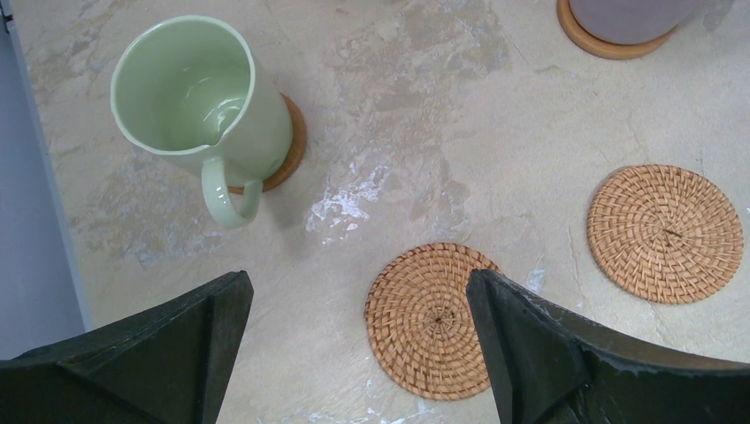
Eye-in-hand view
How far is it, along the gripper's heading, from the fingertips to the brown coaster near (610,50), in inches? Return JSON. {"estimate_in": 7.9}
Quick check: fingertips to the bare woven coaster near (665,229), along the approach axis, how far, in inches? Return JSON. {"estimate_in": 3.4}
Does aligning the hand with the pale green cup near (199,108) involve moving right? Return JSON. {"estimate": false}
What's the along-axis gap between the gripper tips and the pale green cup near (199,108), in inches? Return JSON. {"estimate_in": 6.6}
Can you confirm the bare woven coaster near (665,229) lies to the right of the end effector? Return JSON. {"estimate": true}
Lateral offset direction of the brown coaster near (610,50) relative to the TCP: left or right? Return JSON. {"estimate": "right"}
